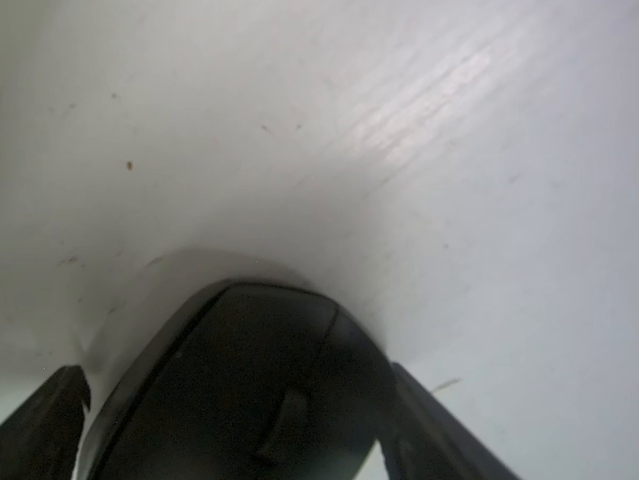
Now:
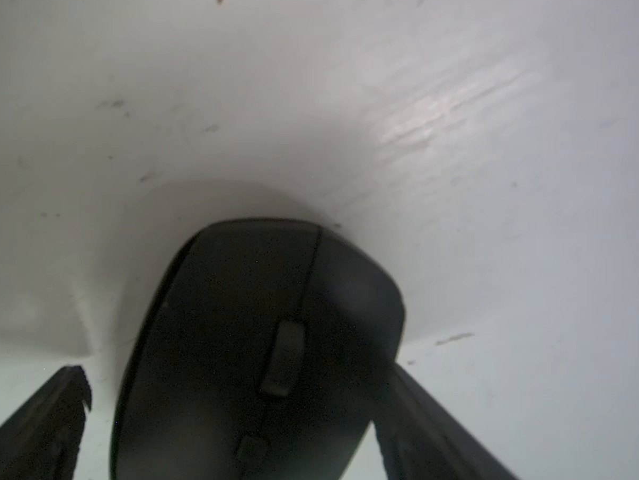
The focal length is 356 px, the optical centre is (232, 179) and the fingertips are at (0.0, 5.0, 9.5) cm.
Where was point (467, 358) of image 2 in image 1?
[461, 400]
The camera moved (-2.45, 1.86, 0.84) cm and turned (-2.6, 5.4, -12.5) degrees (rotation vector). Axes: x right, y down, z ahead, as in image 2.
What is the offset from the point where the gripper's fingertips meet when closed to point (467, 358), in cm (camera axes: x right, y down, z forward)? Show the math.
Match in image 1: (461, 400)
Lens distortion: small
Corrected for the turn = (461, 400) rotated by (2.6, -5.4, 12.5) degrees = (364, 406)
Parallax in x = 364 - 467 = -103 px
Pixels from centre = 364 - 232 = 132 px
Depth = (focal length × move right - pixels from centre × move ahead) / parallax = (356 × (-2.45) - 132 × 0.84) / (-103) = (-872.2 - 110.88) / (-103) = -983.08 / (-103) = 9.5 cm
Right of the camera ≈ 6.3 cm
Down from the camera ≈ 4.5 cm
Offset = (right, down, depth) - fingertips = (6.3, 4.5, 9.5) - (0.0, 5.0, 9.5) = (6.3, -0.5, 0.0) cm
Between the fingers? no
